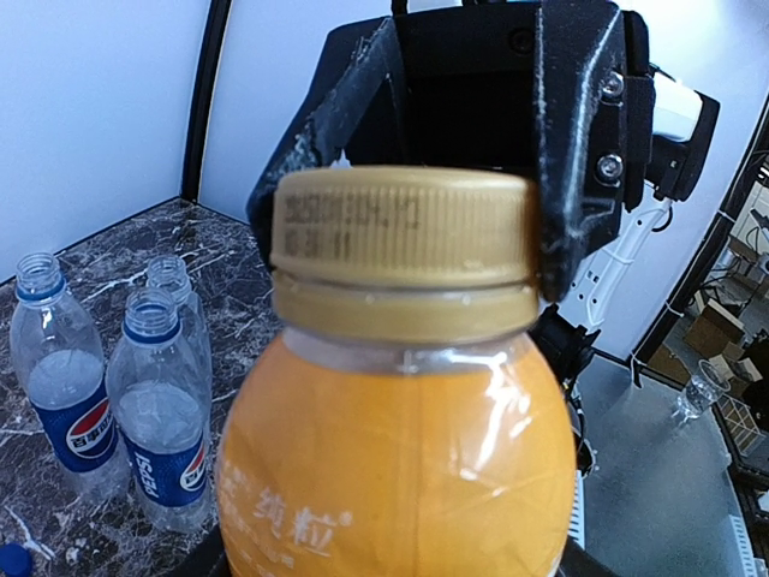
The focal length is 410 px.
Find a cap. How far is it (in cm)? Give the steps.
Location: (391, 253)
Edges: (404, 167), (404, 341)
Size in pixels = 341 - 167 = 174 px
Real size ~ 2.1 cm
Distance from the camera = focal length * real size / size in pixels = 410 * 2.1 / 174 = 4.9 cm
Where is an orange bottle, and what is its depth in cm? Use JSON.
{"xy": [397, 441], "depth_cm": 5.1}
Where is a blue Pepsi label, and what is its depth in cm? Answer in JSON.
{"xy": [81, 432], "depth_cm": 22.2}
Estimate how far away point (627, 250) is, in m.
0.414
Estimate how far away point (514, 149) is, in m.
0.120
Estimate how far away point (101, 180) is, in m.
0.596
